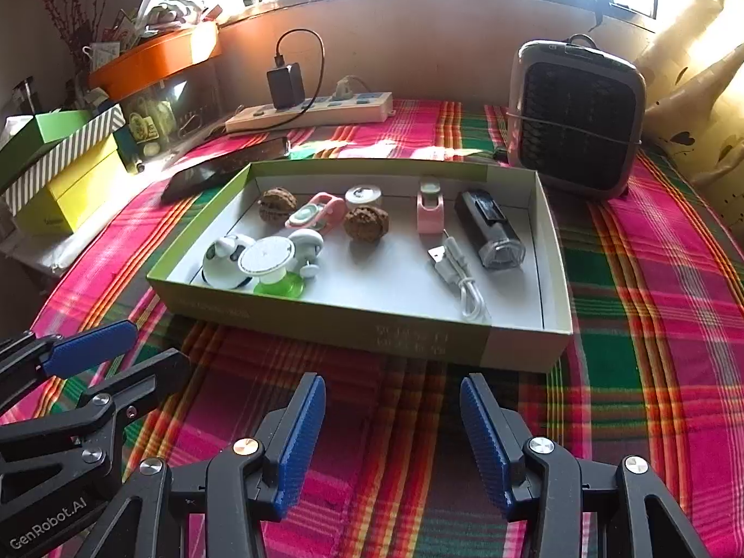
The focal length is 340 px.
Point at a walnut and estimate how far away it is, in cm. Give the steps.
Location: (366, 225)
Opposite edges: (343, 224), (388, 224)
Apparent size = 388 - 343 = 45 px
Real size ≈ 2.9 cm
Depth = focal length * real size / apparent size = 340 * 2.9 / 45 = 21.9 cm
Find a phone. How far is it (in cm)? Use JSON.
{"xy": [205, 175], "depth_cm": 32.0}
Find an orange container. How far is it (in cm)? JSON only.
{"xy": [166, 54], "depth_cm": 34.5}
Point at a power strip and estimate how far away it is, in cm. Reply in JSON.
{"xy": [366, 106], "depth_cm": 38.8}
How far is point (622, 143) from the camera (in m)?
0.20
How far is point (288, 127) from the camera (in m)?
0.42
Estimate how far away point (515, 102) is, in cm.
23.3
